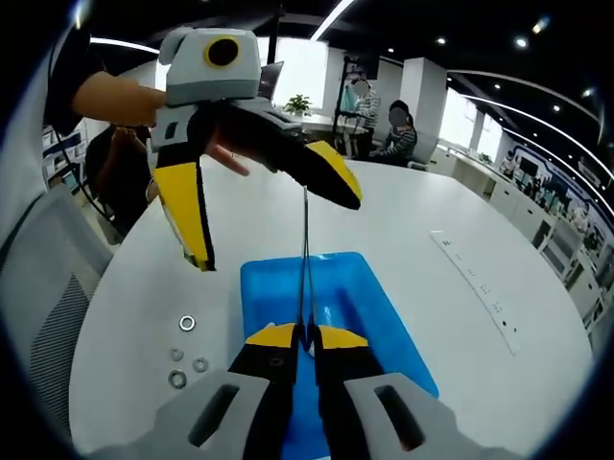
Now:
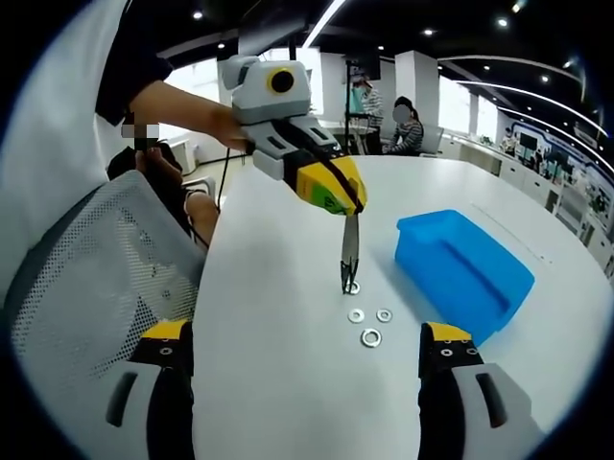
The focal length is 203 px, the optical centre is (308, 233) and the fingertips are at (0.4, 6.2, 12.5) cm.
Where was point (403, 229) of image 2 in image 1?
[243, 276]
